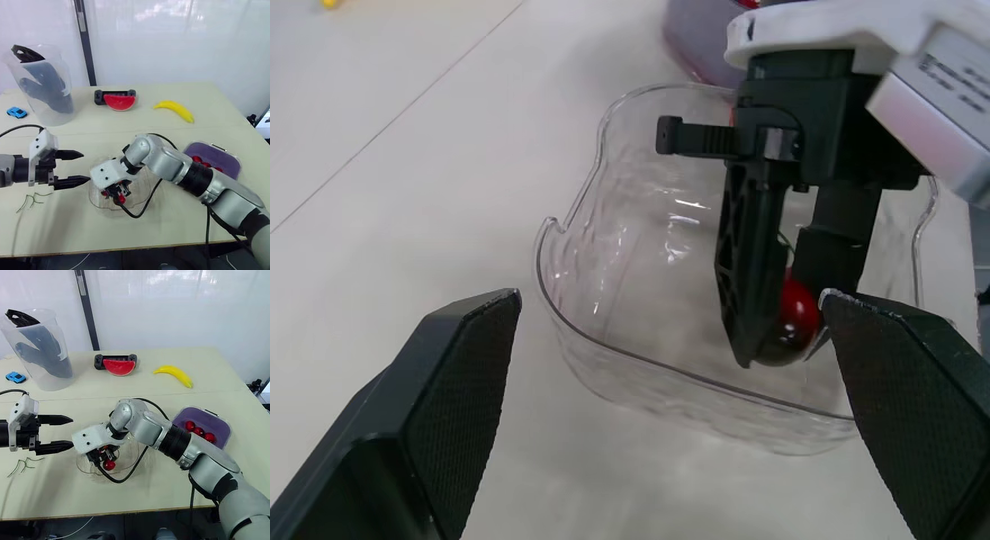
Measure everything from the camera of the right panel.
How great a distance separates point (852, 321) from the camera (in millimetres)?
87

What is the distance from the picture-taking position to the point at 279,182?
0.873 feet

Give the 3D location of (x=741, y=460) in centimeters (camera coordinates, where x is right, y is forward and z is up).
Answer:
(4.7, 18.7, -8.0)

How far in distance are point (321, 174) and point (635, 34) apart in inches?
10.52

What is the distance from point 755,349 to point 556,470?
0.314 ft

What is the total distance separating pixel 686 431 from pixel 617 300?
0.07m

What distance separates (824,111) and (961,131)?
0.04 m

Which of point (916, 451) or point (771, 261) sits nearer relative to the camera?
point (916, 451)

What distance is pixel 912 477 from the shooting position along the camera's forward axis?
0.225ft

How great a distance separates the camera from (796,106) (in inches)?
4.82

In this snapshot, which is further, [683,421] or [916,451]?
[683,421]

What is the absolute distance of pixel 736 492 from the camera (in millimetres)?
181

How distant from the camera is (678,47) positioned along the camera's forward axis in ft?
1.16

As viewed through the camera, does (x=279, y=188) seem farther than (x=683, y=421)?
Yes

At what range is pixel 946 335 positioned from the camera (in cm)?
6.8

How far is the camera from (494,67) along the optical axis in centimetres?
34.3

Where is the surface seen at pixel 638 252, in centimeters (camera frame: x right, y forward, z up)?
(0.4, 24.8, 1.1)

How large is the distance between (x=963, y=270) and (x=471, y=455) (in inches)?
11.36

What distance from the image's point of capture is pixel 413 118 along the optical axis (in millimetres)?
305

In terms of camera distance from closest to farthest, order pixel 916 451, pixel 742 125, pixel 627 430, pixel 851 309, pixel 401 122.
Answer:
pixel 916 451, pixel 851 309, pixel 742 125, pixel 627 430, pixel 401 122

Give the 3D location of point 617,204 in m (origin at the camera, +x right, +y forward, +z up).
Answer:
(-0.009, 0.264, 0.040)

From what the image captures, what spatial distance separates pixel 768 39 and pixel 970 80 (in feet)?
0.19

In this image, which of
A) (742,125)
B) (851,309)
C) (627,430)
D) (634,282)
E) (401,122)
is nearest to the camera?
(851,309)
